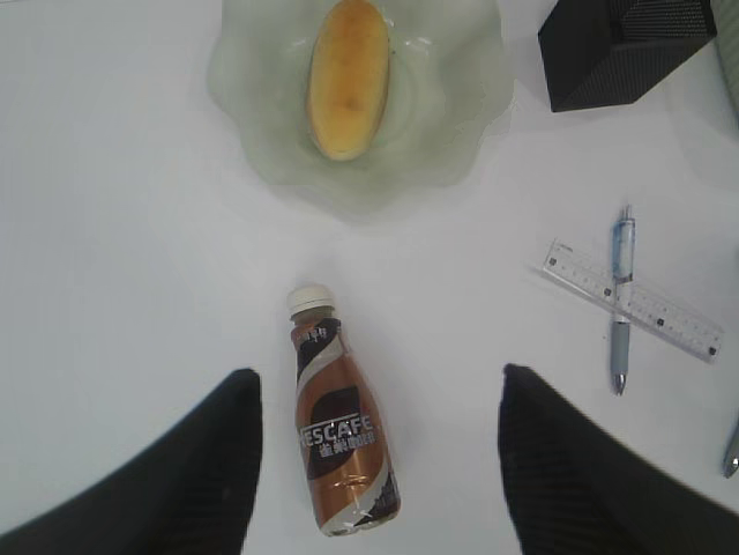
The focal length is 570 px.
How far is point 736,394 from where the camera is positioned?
0.449m

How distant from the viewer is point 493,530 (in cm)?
42.3

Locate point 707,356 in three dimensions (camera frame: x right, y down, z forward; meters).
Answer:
(0.265, 0.077, 0.452)

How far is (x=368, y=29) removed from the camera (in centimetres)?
40.8

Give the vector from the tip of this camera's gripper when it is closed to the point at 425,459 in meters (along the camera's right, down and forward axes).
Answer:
(0.039, 0.119, 0.306)

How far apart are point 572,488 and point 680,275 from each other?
0.438 meters

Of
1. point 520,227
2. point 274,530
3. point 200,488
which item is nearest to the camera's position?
point 200,488

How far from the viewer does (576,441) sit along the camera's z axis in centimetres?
8.8

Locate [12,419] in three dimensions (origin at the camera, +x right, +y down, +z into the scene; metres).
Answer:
(-0.258, 0.116, 0.413)

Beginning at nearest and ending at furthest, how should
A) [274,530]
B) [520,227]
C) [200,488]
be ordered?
[200,488] < [274,530] < [520,227]

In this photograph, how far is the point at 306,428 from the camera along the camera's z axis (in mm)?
378

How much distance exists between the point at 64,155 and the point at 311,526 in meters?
0.336

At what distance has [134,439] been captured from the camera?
0.416m

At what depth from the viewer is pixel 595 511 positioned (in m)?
0.074

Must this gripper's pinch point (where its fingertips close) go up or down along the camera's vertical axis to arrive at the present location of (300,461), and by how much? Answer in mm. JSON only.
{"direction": "down", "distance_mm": 118}

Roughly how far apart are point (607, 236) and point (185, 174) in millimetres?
341

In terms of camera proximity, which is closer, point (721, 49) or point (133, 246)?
point (133, 246)

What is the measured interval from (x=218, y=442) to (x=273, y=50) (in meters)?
0.407

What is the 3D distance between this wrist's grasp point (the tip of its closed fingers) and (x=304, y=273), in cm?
32.5

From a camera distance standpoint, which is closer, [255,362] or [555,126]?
[255,362]

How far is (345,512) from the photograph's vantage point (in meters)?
0.358

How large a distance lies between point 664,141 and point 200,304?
0.399m

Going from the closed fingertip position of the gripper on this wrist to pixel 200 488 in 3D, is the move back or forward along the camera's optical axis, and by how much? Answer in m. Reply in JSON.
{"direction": "back", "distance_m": 0.038}

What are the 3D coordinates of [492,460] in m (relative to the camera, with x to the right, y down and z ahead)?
(0.092, 0.152, 0.430)

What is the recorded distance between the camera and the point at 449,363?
43.8 centimetres

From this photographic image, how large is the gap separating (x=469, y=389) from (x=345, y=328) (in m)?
0.105
